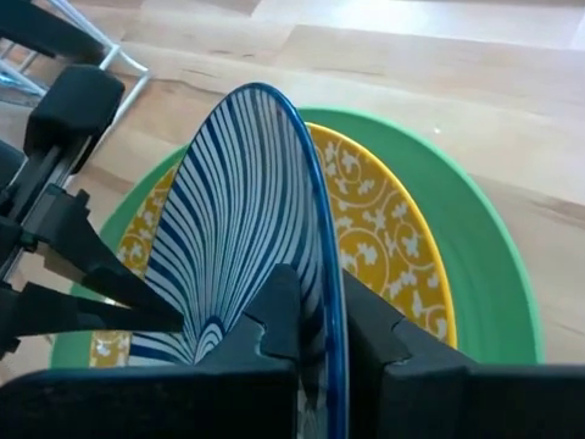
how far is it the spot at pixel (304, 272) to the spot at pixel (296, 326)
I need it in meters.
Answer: The distance from the spot at pixel (304, 272) to the spot at pixel (296, 326) is 0.024 m.
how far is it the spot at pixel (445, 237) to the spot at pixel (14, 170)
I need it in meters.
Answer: The distance from the spot at pixel (445, 237) to the spot at pixel (14, 170) is 0.183 m.
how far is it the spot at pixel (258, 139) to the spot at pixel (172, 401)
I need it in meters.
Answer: The distance from the spot at pixel (258, 139) to the spot at pixel (172, 401) is 0.097 m.
